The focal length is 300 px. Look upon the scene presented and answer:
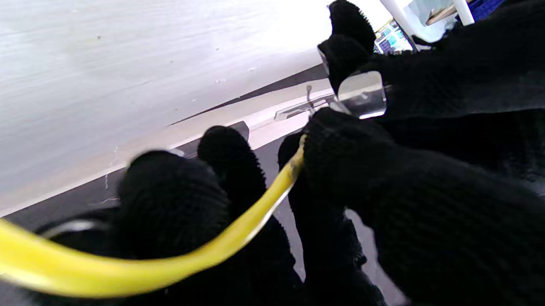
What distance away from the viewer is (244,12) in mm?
303

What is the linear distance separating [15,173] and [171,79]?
183mm

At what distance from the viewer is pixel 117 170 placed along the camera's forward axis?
442 mm

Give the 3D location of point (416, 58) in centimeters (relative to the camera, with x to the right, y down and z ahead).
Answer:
(4.8, -3.2, 9.9)

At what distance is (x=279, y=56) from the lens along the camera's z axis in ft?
1.68

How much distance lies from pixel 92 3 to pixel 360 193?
0.20 m

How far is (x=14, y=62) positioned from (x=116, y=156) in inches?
10.60

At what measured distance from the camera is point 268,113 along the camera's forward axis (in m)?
0.63

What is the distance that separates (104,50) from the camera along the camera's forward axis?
229 mm

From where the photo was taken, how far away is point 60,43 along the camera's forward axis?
7.82 inches

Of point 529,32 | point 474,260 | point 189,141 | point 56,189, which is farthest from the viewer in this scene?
point 189,141

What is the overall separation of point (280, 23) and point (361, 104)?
315mm

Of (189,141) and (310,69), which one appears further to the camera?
(310,69)

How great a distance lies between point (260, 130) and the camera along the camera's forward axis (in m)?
0.62

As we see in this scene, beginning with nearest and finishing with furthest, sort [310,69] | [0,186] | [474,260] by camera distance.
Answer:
[474,260]
[0,186]
[310,69]

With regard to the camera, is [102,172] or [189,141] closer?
[102,172]

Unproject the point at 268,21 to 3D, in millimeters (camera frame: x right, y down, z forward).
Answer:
(-3, -151, 357)

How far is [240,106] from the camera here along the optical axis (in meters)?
0.59

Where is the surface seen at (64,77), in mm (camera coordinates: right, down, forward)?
(-149, -54, 230)

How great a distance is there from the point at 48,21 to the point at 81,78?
0.07 metres

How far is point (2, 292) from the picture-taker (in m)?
0.35

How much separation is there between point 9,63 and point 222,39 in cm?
18.6

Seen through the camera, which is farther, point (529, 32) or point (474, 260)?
point (529, 32)
